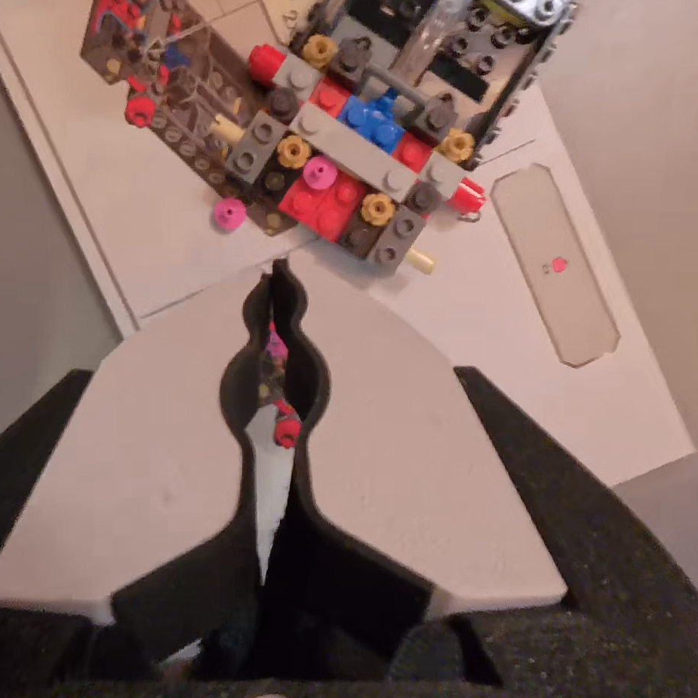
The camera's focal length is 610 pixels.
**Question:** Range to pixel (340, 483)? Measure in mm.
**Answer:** 78 millimetres

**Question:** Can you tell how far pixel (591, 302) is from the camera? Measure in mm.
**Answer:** 173 millimetres

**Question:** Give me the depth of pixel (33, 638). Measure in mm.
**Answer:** 59 millimetres

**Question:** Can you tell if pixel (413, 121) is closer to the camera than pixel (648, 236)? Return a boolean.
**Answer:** True

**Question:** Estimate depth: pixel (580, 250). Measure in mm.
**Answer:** 171 millimetres

